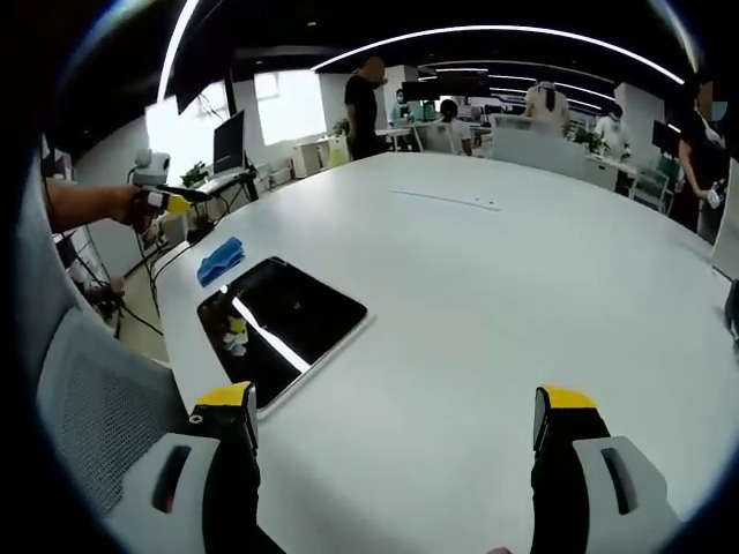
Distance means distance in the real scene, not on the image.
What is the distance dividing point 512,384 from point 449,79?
360.0 centimetres

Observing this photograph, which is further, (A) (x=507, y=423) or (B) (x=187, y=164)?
(B) (x=187, y=164)

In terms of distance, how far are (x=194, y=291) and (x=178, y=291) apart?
53mm

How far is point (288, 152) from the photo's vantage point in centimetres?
407.5

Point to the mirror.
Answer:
(283, 323)

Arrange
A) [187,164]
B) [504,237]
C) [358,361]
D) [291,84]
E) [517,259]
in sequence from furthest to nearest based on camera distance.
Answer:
[291,84], [187,164], [504,237], [517,259], [358,361]

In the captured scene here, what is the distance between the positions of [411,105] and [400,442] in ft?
12.71

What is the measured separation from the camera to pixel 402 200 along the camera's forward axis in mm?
513

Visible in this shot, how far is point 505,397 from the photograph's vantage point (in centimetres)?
16.1

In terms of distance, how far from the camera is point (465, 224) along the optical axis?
1.304ft

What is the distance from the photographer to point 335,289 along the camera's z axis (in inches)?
11.40

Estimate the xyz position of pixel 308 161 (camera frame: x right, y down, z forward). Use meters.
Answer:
(-1.286, -2.236, 3.976)

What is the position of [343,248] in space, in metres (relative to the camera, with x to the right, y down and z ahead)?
(-0.053, -0.050, 0.362)

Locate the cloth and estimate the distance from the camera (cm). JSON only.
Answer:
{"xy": [219, 261], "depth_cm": 37.0}

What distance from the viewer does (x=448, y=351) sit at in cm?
20.5

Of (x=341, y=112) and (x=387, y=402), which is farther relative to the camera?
(x=341, y=112)

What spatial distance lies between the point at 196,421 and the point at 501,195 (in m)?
0.64

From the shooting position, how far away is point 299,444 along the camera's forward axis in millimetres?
146

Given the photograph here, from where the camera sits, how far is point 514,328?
21.4 centimetres
